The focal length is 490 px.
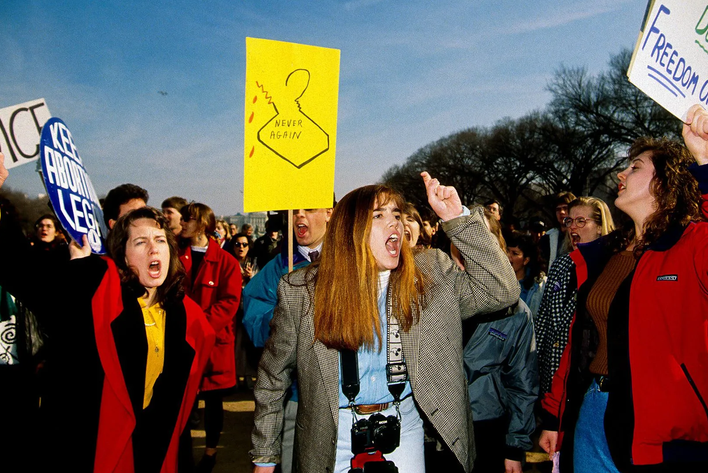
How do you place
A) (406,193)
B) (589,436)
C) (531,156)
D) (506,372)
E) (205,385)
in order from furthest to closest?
(406,193)
(531,156)
(205,385)
(506,372)
(589,436)

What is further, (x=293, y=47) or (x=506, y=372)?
(x=293, y=47)

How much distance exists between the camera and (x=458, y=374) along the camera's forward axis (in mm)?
2232

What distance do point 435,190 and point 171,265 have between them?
5.06 ft

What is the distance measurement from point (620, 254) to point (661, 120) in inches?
1134

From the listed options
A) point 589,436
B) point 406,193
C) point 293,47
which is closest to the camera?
point 589,436

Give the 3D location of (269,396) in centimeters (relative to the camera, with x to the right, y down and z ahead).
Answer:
(-40, 75, 234)

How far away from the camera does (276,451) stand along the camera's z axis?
231 centimetres

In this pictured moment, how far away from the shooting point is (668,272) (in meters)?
1.85

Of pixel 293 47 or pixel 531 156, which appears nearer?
pixel 293 47

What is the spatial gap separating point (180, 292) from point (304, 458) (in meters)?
1.15

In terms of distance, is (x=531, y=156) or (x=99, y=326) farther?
(x=531, y=156)

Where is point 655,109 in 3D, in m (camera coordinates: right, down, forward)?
(16.49, -6.93, 26.60)

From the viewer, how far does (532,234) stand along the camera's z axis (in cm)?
943

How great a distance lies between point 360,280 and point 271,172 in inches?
53.3

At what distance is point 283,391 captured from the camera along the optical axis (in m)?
2.37

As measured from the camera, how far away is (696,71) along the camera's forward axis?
6.98 feet

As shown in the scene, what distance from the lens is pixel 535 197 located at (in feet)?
140

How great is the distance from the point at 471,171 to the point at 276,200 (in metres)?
42.1

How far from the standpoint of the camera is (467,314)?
2.33 m

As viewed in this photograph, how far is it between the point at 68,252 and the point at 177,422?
2.09m

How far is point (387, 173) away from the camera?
5609 cm

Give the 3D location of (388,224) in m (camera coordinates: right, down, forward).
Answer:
(0.16, -0.06, 2.30)
